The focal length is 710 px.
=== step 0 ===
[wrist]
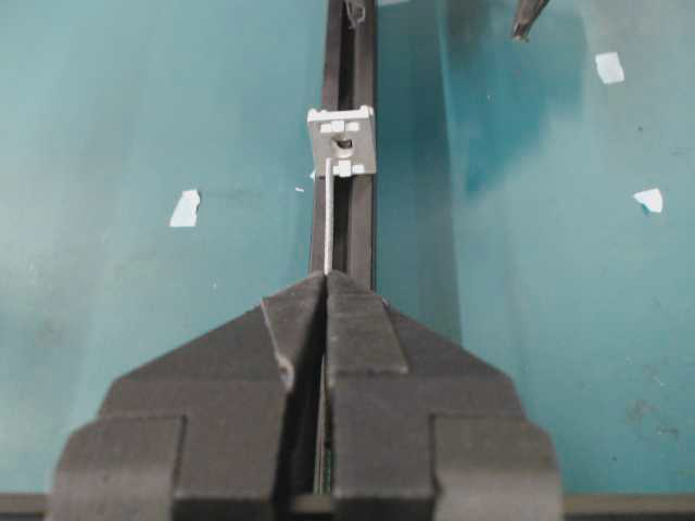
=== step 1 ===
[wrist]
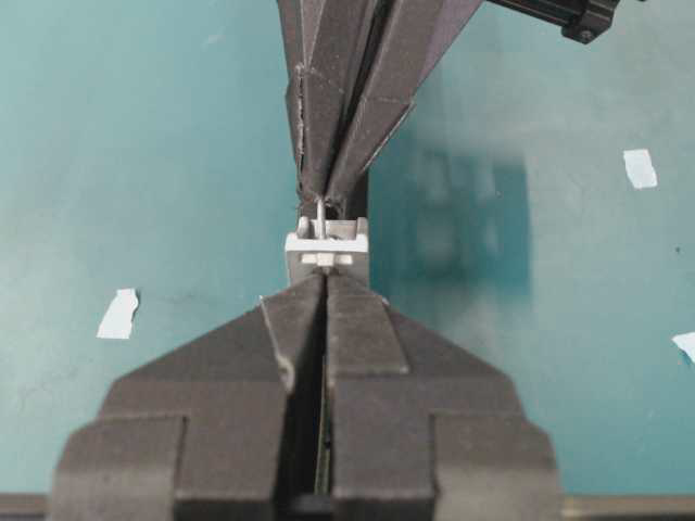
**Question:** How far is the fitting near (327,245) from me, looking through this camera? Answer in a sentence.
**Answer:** It's 0.174 m away.

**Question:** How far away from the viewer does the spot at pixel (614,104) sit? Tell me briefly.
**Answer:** Depth: 0.274 m.

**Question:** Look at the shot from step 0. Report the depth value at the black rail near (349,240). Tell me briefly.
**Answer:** Roughly 0.221 m.

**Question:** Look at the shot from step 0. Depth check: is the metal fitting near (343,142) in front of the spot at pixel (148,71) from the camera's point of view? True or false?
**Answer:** true

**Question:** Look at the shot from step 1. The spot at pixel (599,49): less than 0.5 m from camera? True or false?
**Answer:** true

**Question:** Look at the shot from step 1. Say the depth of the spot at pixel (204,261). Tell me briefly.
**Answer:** Around 0.234 m.

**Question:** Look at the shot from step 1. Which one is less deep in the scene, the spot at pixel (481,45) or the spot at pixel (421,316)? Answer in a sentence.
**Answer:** The spot at pixel (421,316) sits closer.

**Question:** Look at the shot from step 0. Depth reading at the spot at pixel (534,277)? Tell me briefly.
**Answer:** 0.248 m.

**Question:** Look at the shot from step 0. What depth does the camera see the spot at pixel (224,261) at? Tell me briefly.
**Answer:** 0.265 m or so.

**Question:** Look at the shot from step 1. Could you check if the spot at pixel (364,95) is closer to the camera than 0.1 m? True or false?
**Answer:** false

